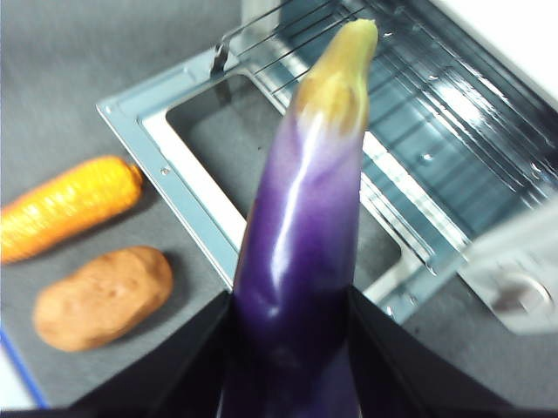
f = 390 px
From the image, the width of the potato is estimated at 5.3 cm.
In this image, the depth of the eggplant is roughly 11.0 cm.
